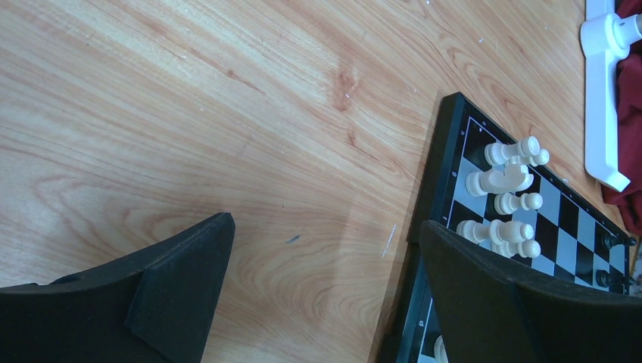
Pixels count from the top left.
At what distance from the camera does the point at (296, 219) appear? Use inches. Around 6.8 in.
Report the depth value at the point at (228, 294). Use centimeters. That's 15.0 cm.
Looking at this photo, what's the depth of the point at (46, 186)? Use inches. Estimated at 4.8 in.
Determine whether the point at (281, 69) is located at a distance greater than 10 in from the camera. No.
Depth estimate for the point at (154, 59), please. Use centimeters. About 14.6 cm from the camera.
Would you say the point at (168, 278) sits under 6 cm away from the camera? No.
